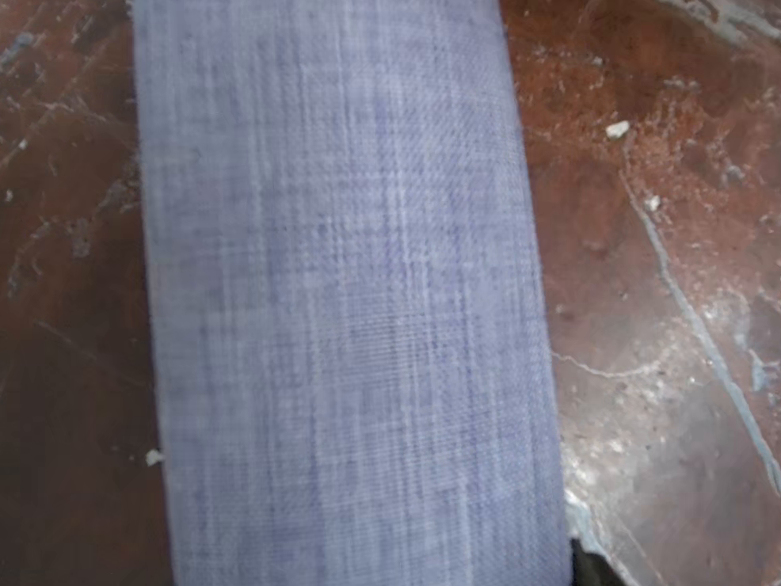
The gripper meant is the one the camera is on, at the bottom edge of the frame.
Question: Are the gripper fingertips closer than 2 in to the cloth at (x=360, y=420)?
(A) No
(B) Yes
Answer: (B) Yes

